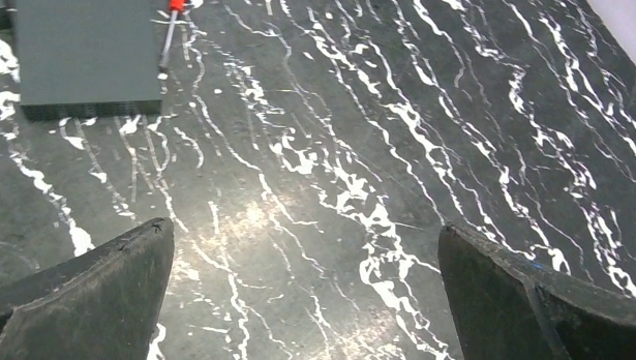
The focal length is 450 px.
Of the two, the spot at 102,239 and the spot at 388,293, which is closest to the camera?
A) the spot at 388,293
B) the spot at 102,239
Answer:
B
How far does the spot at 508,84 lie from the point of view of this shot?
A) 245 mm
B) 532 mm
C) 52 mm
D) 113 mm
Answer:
B
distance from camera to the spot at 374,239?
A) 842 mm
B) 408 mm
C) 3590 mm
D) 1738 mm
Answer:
B
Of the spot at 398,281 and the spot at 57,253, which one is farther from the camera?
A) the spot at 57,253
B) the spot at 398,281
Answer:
B
